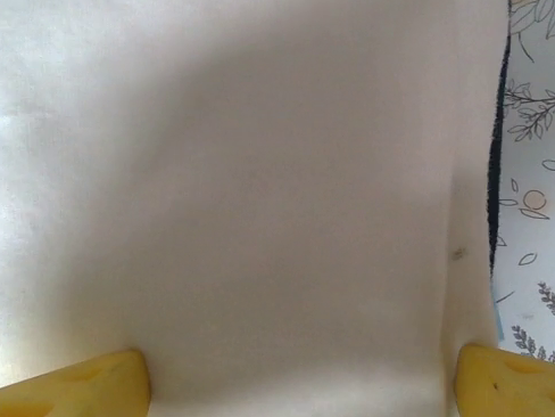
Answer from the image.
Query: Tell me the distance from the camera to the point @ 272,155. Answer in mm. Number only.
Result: 98
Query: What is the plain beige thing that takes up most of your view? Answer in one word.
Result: Cloth
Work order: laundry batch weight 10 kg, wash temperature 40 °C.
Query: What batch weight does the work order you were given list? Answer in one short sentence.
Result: The batch weight is 10 kg.
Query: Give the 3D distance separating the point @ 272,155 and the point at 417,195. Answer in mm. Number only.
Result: 34
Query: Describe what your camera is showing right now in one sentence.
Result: A plain, pale beige cloth with a small dark smudge fills most of the view, with two yellow gripper fingers at the bottom corners and a leaf-patterned surface along the right.
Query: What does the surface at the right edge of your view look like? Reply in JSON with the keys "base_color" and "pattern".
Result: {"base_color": "white", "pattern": "line-drawn leaves and plants"}
